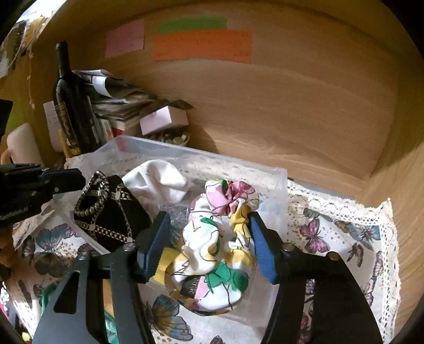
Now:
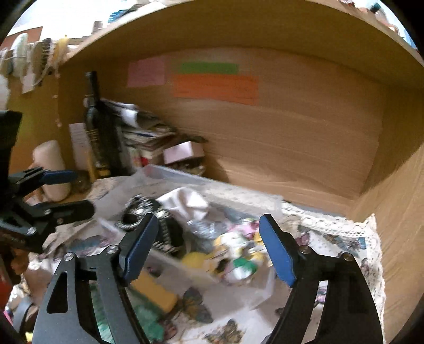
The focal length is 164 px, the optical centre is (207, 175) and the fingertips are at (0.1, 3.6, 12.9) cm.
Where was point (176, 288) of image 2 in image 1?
[144, 294]
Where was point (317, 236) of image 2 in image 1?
[327, 223]
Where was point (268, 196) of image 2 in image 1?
[267, 171]
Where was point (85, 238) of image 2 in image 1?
[52, 228]
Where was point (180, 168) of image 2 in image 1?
[159, 138]
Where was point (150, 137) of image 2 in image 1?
[122, 105]
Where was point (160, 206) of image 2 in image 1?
[120, 184]
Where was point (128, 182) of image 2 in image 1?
[97, 159]
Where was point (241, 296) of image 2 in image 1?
[229, 307]
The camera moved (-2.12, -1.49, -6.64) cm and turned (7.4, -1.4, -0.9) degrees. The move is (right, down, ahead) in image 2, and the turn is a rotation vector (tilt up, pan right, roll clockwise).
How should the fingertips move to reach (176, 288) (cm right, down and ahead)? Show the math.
Match in image 1: (144, 294)
Lens distortion: too large to triangulate
Depth ≈ 17.9 cm
Right of the camera ≈ -4.2 cm
Down from the camera ≈ 15.2 cm
From the fingertips = (right, down, depth) − fingertips = (-4.2, 15.2, 17.9) − (0.1, 3.6, 12.9) = (-4.3, 11.6, 5.0) cm
Between the fingers? no
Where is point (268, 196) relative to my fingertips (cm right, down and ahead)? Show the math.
Match in image 1: (267, 171)
Lens distortion: small
Without the rotation = (267, 171) rotated by (-7.4, 1.4, 0.9) degrees = (272, 193)
Parallax in x = 272 − 268 = 4 px, too small to triangulate
Depth ≈ 24.6 cm
Right of the camera ≈ 9.5 cm
Down from the camera ≈ 3.3 cm
From the fingertips = (right, down, depth) − fingertips = (9.5, 3.3, 24.6) − (0.1, 3.6, 12.9) = (9.4, -0.3, 11.7) cm
Between the fingers? no
